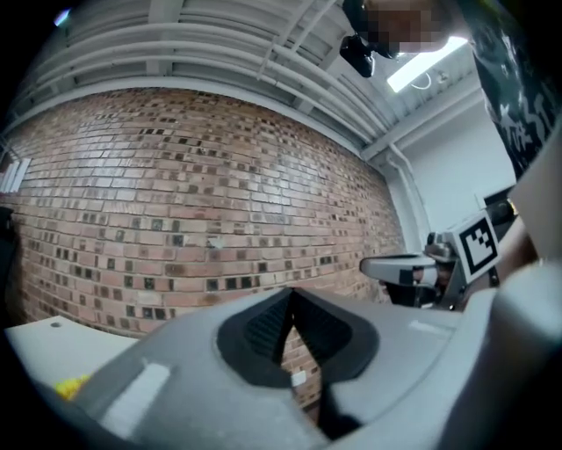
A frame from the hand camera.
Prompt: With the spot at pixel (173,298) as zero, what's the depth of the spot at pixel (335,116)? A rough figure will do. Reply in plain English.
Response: The spot at pixel (335,116) is more remote from the camera than the spot at pixel (173,298) by 79 centimeters.

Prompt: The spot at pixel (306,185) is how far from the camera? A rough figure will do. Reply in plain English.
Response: The camera is separated from the spot at pixel (306,185) by 88 centimeters.

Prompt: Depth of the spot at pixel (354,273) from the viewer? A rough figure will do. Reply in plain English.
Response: By my estimate, the spot at pixel (354,273) is 86 centimeters from the camera.

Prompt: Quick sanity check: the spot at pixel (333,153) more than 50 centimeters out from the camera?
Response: yes

